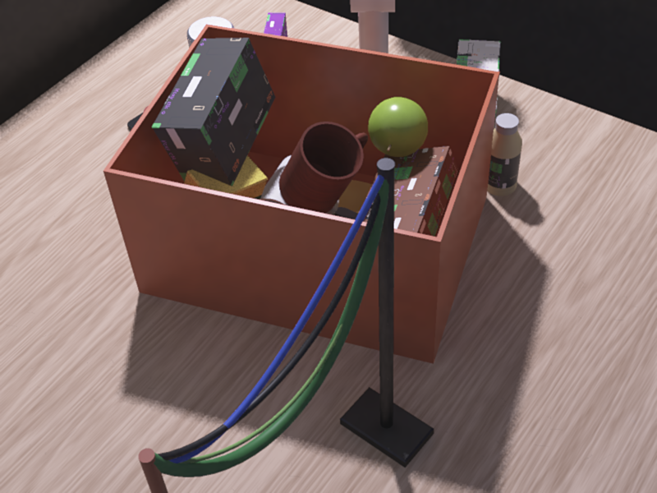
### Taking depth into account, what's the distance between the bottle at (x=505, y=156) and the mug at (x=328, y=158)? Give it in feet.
0.8

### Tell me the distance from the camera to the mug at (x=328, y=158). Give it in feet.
4.1

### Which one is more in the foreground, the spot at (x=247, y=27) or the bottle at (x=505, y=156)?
bottle at (x=505, y=156)

